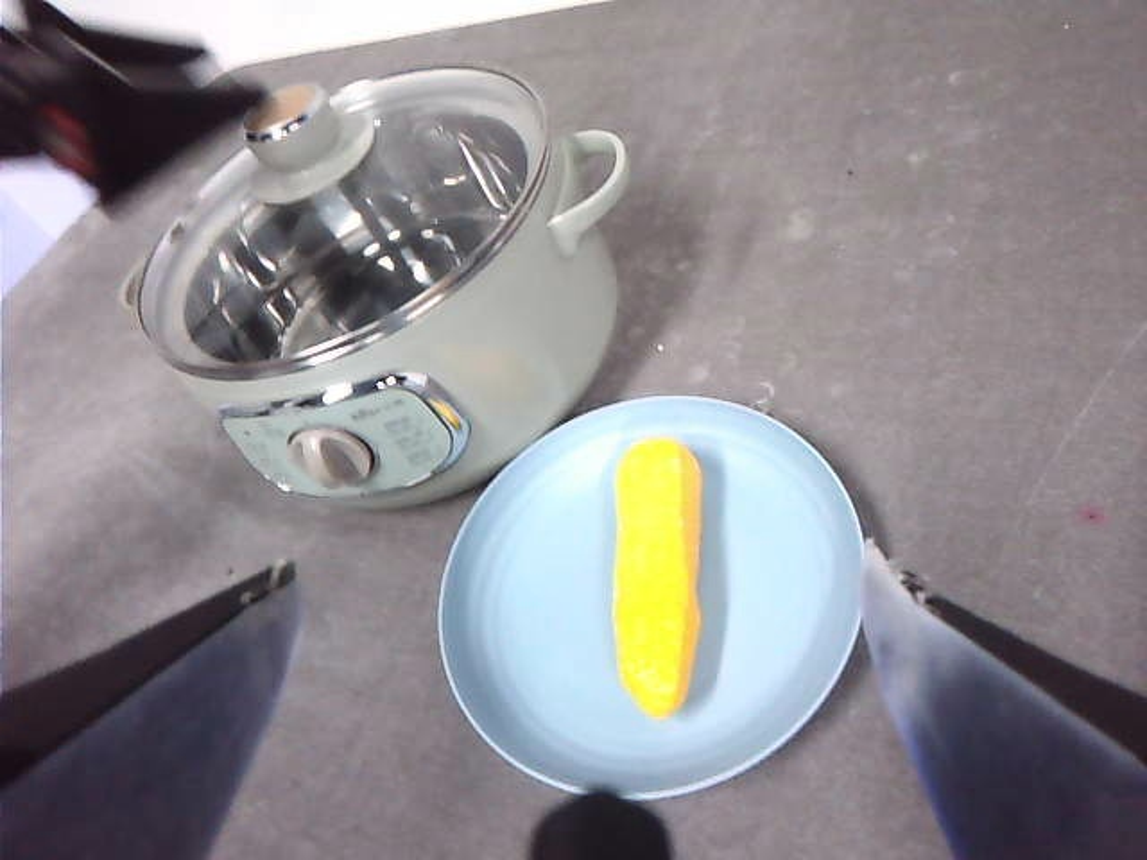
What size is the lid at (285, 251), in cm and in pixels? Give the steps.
Actual span ≈ 23.6 cm
Edge pixels: (160, 348), (510, 79)
Span in pixels = √((510 - 160)² + (348 - 79)²) = 441 px
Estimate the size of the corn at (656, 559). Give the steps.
Actual span ≈ 12.8 cm
Edge pixels: (655, 717), (658, 439)
Span in pixels = √((658 - 655)² + (717 - 439)²) = 278 px
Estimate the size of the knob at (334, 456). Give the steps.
Actual span ≈ 3.8 cm
Edge pixels: (301, 430), (363, 479)
Span in pixels = √((363 - 301)² + (479 - 430)²) = 79 px
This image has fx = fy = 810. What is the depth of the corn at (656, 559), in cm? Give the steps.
Distance from the camera = focal length · actual span / span in pixels = 810 · 12.8 / 278 = 37.3 cm
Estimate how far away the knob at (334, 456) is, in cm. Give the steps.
Distance from the camera = focal length · actual span / span in pixels = 810 · 3.8 / 79 = 39.0 cm
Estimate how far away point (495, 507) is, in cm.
42.8
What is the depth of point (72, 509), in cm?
56.6
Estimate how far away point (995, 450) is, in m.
0.382
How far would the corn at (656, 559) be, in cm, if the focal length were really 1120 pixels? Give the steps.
Distance from the camera = focal length · actual span / span in pixels = 1120 · 12.8 / 278 = 51.6 cm
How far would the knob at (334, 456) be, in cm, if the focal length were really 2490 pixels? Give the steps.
Distance from the camera = focal length · actual span / span in pixels = 2490 · 3.8 / 79 = 119.8 cm
